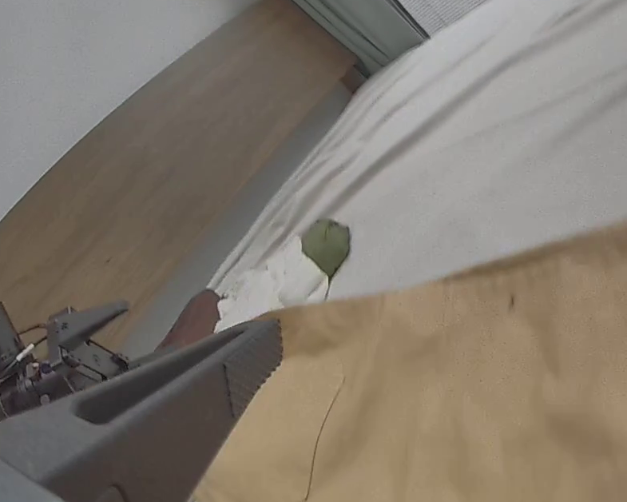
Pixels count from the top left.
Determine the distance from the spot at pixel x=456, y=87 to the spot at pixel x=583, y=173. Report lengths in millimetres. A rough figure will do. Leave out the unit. 399
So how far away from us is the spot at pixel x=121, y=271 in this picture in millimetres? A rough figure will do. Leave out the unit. 1057
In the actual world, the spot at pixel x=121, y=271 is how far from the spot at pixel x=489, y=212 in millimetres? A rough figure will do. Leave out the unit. 957
